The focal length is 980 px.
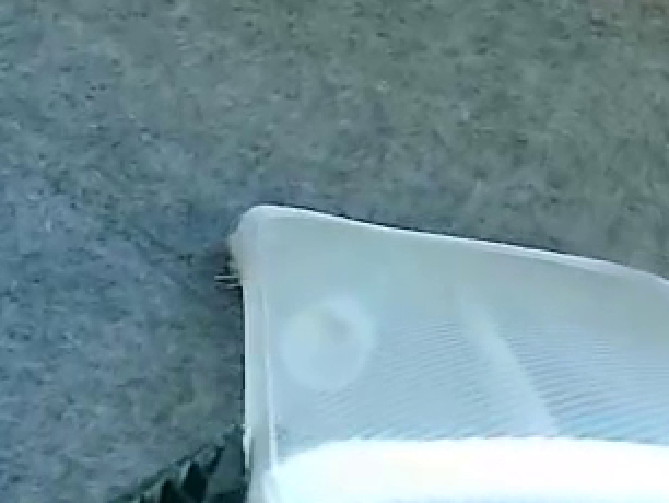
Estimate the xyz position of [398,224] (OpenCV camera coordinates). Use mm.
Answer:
(20, -9, 314)

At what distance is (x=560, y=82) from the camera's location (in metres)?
0.355

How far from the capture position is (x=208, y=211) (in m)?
0.303

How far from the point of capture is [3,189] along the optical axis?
0.961ft

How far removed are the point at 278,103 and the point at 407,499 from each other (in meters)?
0.234

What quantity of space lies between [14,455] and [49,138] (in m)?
0.102

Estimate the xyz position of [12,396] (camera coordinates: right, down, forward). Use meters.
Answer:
(-0.088, 0.039, 0.262)

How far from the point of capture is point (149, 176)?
30.5 centimetres

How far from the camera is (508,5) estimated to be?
36.8 cm

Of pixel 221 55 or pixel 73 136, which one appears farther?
pixel 221 55

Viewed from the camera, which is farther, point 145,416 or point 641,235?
point 641,235

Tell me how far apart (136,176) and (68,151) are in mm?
22

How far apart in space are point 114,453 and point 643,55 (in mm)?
237

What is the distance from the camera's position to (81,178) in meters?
0.300

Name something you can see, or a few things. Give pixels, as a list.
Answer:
- pouch (562, 366)

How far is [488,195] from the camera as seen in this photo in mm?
326

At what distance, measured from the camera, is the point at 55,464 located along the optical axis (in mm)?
255

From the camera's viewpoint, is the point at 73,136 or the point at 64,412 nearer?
the point at 64,412
